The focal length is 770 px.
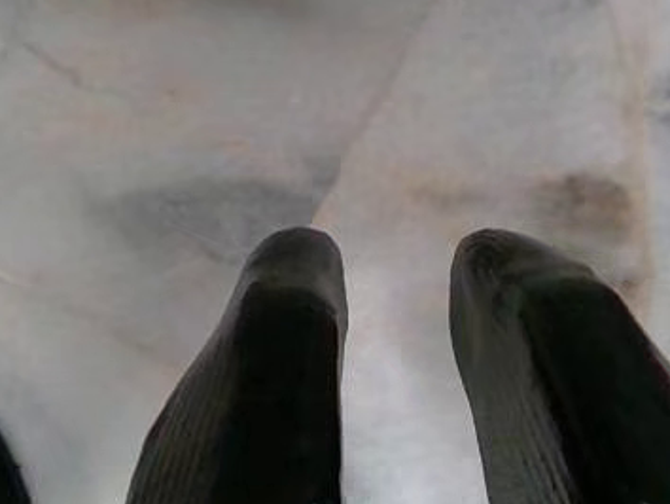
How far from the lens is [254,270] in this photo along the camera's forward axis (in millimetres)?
81

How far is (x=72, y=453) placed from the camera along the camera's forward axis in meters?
0.640

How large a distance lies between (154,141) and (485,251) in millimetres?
620

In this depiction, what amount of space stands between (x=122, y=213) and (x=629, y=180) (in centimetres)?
45.1

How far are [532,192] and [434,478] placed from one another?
10.33 inches

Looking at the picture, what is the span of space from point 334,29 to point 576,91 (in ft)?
0.738

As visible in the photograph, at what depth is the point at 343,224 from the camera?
26.57 inches

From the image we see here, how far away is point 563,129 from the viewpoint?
27.32 inches

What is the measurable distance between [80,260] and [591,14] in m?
0.512

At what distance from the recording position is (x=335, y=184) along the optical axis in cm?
67.8

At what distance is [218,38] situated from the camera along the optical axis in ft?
2.255

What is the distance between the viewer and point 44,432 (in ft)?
2.105

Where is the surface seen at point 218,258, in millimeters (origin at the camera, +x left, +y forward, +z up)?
(104, 665, -6)

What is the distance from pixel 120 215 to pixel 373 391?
10.66 inches

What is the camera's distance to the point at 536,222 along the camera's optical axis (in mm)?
684

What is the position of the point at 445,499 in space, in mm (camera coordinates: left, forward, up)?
(-92, 651, -208)

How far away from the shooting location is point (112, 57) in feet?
2.238

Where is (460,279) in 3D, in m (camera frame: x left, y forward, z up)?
(-0.016, 0.097, -0.003)
